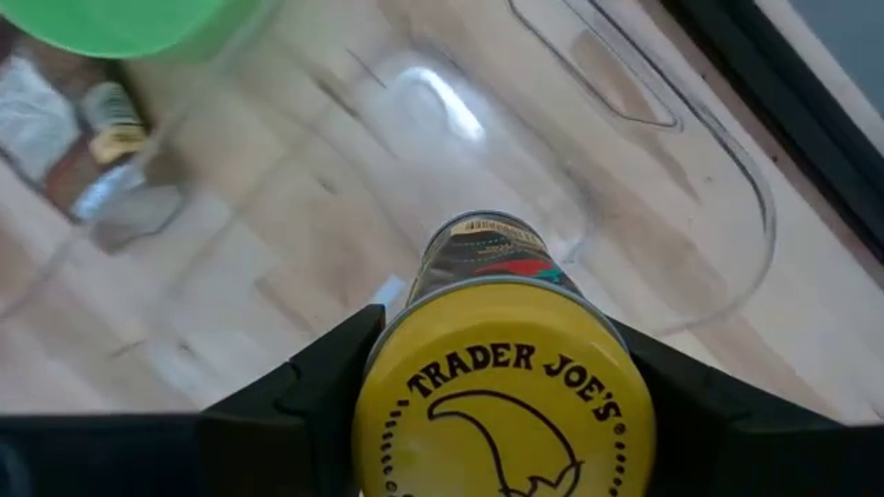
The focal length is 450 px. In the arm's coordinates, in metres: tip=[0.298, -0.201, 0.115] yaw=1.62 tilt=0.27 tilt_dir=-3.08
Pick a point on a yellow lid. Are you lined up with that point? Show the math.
Yellow lid: at (504, 406)
Spot straight below the gripper: (485, 326)
Error right in the picture ≈ -0.001 m
Error up in the picture ≈ -0.001 m
Picture right, in the arm's axes = (cos(yaw), sin(yaw)) = (cos(1.62), sin(1.62)) = (-0.049, 0.999)
Picture up, in the arm's axes = (-sin(yaw), cos(yaw)) = (-0.999, -0.049)
Move = error right * picture right + error up * picture up = -0.001 * (-0.049, 0.999) + (-0.001) * (-0.999, -0.049) = (0.001, -0.001) m
Target = tip + move = (0.298, -0.201) + (0.001, -0.001) = (0.299, -0.202) m
Distance to move = sqrt(0.001^2 + (-0.001)^2) = 0.001 m
Lined up (within 0.02 m)? 0.001 < 0.02, so yes
